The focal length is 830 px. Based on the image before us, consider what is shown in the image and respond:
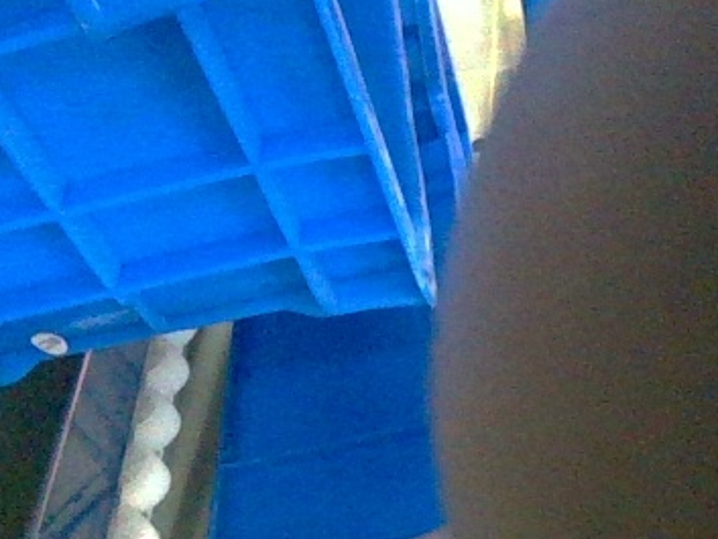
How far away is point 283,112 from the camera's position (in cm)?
18.4

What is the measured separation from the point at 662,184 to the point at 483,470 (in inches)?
1.18

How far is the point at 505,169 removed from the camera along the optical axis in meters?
0.077

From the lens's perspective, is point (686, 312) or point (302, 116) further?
point (302, 116)

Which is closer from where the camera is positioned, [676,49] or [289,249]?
[676,49]

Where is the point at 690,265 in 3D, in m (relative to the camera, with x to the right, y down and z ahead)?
(0.024, 0.000, 0.058)

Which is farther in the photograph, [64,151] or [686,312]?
[64,151]

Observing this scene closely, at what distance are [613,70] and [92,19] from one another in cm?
10.3

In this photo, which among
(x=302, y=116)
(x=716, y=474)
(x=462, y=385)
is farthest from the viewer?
(x=302, y=116)

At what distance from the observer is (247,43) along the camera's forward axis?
171 millimetres

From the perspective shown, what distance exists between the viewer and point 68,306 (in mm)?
213

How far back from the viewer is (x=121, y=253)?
0.207 metres

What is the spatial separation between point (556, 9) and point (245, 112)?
0.352 ft

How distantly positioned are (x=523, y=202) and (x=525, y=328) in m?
0.012

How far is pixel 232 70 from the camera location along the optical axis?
0.571 feet

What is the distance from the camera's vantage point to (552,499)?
69mm

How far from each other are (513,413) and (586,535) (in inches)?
0.49

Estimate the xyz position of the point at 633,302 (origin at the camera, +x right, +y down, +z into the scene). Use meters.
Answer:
(0.021, 0.002, 0.061)

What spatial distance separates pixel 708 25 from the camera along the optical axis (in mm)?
63

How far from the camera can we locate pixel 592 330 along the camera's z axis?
65 millimetres

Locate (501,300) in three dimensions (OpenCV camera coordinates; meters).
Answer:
(0.013, 0.003, 0.073)

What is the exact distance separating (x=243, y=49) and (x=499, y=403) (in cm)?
11.9

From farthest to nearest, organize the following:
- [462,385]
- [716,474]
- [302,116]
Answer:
[302,116] → [462,385] → [716,474]
